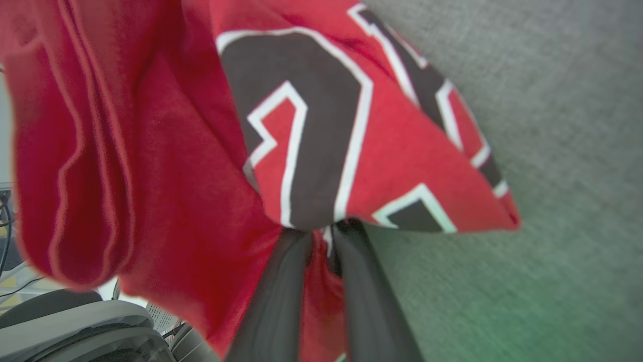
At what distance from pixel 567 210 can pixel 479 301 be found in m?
0.034

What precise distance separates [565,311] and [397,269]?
44 mm

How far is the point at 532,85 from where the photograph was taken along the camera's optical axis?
0.056 metres

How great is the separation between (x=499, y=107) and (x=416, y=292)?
2.37 inches

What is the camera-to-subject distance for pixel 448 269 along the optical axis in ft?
0.240

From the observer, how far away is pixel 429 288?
77mm

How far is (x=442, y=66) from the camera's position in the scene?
0.215 feet

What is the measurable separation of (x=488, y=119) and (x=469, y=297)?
0.168 feet

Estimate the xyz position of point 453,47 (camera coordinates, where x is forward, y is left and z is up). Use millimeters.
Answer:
(63, -35, 34)

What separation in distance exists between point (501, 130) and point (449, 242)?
3.3 cm

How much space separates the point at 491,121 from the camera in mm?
62

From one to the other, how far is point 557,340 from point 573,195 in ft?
0.131

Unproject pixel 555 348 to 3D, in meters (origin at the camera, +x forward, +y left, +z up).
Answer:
(0.062, -0.064, -0.046)

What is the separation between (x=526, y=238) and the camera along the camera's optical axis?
6.2 centimetres

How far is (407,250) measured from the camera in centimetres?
7.9

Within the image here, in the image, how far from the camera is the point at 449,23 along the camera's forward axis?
6.3 centimetres

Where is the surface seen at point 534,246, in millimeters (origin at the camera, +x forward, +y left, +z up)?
(61, -55, -18)

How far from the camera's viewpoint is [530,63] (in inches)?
2.20
